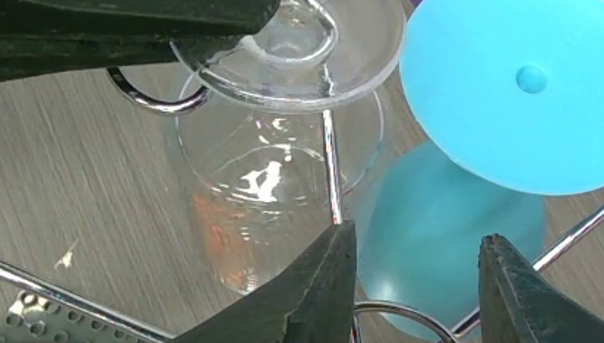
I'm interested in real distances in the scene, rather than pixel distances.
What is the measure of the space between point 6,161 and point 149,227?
11.4 cm

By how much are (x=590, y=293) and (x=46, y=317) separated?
0.412 metres

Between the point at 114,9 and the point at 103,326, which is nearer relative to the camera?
the point at 114,9

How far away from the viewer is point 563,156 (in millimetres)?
158

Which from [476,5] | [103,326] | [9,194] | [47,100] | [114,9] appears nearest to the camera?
[114,9]

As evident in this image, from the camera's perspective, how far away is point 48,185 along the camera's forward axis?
50.7cm

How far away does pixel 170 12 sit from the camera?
0.140 metres

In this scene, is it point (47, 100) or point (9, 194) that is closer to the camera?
point (9, 194)

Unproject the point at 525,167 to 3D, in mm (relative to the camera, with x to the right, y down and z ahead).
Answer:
(58, -1, 157)

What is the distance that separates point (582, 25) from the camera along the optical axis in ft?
0.578

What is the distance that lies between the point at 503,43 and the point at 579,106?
0.093 feet

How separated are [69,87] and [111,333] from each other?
0.202 meters

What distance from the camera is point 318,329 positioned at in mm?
99

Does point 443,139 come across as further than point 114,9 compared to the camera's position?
Yes

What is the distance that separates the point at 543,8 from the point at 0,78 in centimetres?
14.1

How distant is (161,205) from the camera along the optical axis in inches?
19.94

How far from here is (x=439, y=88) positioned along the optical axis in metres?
0.168

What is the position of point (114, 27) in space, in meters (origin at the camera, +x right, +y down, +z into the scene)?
(-0.037, -0.030, 0.139)

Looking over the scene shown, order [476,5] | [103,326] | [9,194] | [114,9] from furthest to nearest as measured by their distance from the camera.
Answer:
[9,194] > [103,326] > [476,5] > [114,9]

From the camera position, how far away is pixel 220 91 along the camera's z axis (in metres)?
0.149

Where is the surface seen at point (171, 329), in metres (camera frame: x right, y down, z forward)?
(-0.087, 0.110, 0.468)

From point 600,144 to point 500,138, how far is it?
0.091 ft

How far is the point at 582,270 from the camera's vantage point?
0.510 meters
